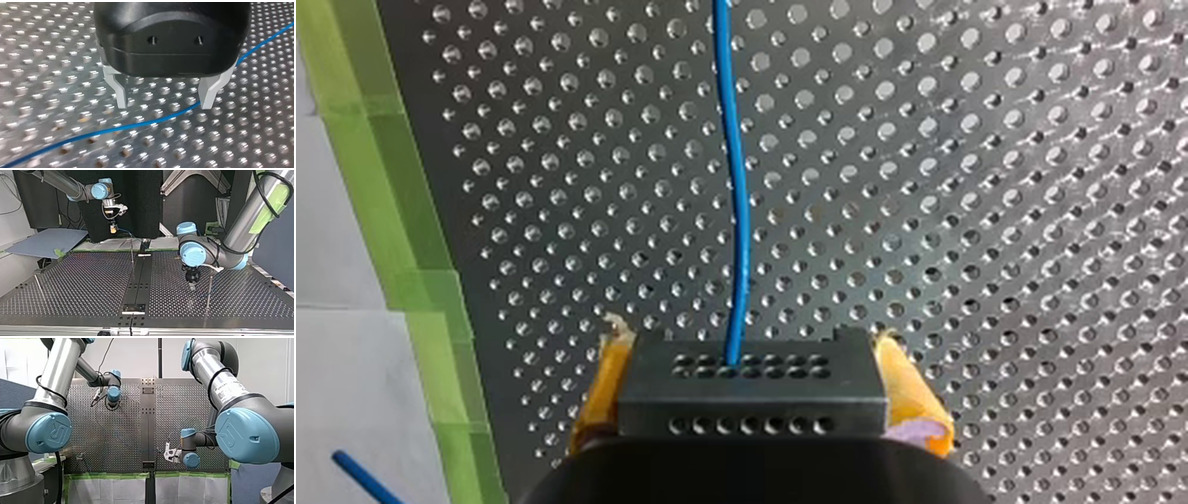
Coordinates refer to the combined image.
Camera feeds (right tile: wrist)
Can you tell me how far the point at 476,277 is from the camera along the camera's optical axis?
16.52 inches

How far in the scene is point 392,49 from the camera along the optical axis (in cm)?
37.5

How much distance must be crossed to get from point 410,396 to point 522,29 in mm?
250

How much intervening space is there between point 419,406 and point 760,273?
245 mm

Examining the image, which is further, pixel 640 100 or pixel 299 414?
pixel 299 414

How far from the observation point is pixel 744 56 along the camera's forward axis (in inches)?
13.96

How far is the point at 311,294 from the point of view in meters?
0.440

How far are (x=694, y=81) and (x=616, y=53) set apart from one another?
42 mm

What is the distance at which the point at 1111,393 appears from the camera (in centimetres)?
39.9

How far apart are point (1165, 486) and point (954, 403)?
134 mm

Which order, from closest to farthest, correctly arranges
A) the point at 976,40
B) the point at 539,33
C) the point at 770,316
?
the point at 976,40, the point at 539,33, the point at 770,316

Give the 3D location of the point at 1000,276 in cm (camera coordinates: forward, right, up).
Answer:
(38.1, 13.8, -1.3)

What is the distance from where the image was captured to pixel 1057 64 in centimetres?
33.9

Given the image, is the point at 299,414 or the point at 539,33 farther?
the point at 299,414

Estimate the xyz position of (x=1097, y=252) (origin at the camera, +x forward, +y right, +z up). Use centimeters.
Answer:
(37.0, 18.3, 0.0)

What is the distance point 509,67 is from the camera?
1.217 ft

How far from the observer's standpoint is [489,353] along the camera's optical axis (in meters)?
0.439

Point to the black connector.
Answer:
(751,389)
